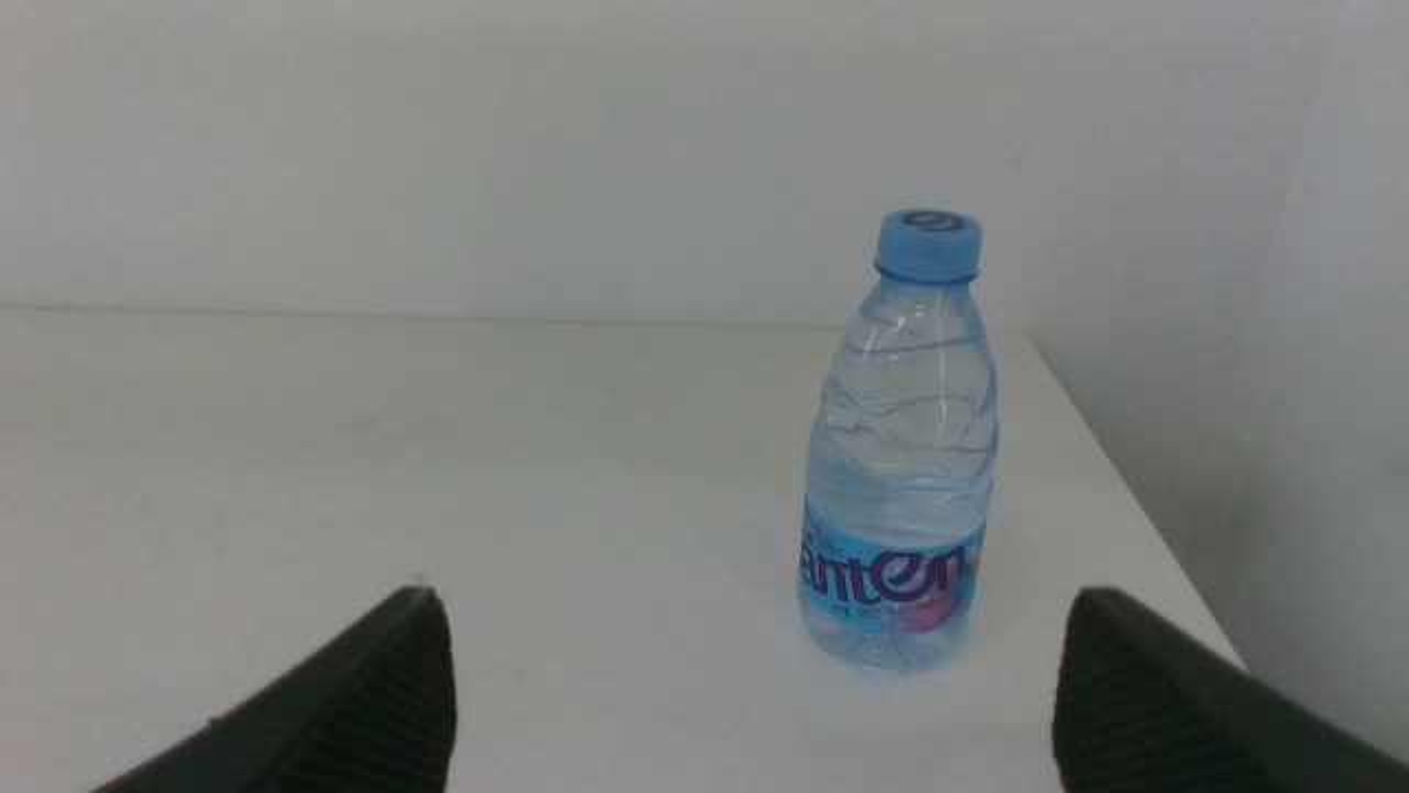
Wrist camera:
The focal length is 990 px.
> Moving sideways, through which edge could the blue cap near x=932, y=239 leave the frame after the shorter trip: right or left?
right
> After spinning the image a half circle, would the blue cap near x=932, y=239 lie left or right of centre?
left
